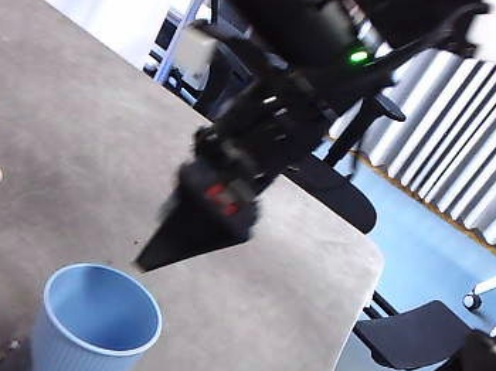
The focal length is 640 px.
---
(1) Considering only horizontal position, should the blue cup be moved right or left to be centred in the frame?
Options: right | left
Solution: right
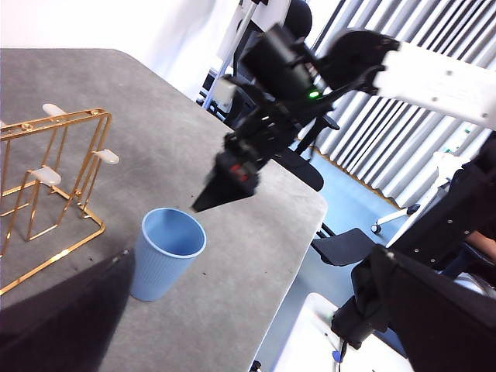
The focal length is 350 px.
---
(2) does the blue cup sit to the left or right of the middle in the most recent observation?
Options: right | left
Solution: left
